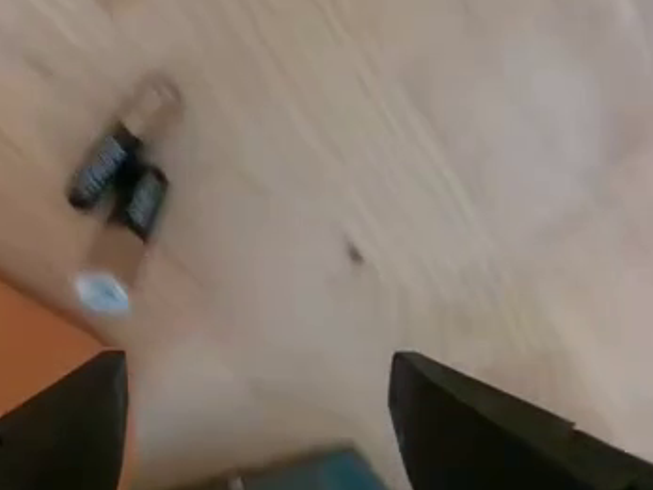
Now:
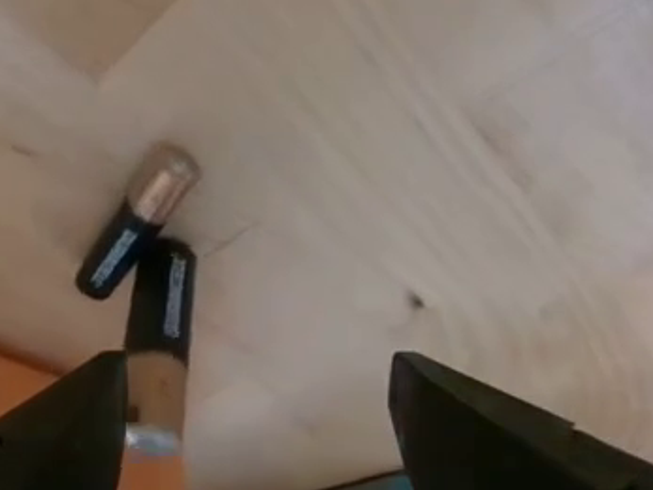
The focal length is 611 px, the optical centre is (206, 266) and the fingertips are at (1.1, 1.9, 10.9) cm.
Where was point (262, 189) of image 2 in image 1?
[232, 124]
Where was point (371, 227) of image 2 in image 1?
[321, 172]
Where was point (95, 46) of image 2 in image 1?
out of view
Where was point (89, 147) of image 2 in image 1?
[95, 70]
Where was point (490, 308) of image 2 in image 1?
[420, 268]
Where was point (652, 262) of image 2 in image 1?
[550, 231]
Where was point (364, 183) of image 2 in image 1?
[317, 129]
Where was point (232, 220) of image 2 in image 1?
[203, 152]
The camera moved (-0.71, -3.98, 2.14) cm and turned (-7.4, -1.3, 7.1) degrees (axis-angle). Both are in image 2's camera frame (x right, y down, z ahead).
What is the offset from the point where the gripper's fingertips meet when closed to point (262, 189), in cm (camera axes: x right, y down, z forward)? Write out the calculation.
In image 1: (232, 124)
Lens distortion: small
Without the rotation = (232, 124) rotated by (7.4, 1.3, -7.1) degrees = (224, 35)
Shift in y = 35 - 189 = -154 px
Pixels from centre = 35 - 266 = -231 px
Depth = (focal length * move down - pixels from centre * move ahead) / shift = (611 * (-3.98) - (-231) * 2.14) / (-154) = (-2431.78 - (-494.34)) / (-154) = -1937.44 / (-154) = 12.6 cm
Right of the camera = (x - centre x) * depth / focal length = (262 - 206) * 12.6 / 611 = 1.2 cm
Down from the camera = (y - centre y) * depth / focal length = (189 - 266) * 12.6 / 611 = -1.6 cm
Offset = (right, down, depth) - fingertips = (1.2, -1.6, 12.6) - (1.1, 1.9, 10.9) = (0.1, -3.5, 1.7) cm
Would closing now pinch that exact spot? no
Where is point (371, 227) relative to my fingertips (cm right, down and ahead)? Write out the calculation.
In image 1: (321, 172)
Lens distortion: small
Without the rotation = (321, 172) rotated by (7.4, 1.3, -7.1) degrees = (321, 74)
Shift in y = 74 - 227 = -153 px
Pixels from centre = 74 - 266 = -192 px
Depth = (focal length * move down - pixels from centre * move ahead) / shift = (611 * (-3.98) - (-192) * 2.14) / (-153) = (-2431.78 - (-410.88)) / (-153) = -2020.9 / (-153) = 13.2 cm
Right of the camera = (x - centre x) * depth / focal length = (371 - 206) * 13.2 / 611 = 3.6 cm
Down from the camera = (y - centre y) * depth / focal length = (227 - 266) * 13.2 / 611 = -0.8 cm
Offset = (right, down, depth) - fingertips = (3.6, -0.8, 13.2) - (1.1, 1.9, 10.9) = (2.5, -2.7, 2.3) cm
Would closing now pinch that exact spot? no
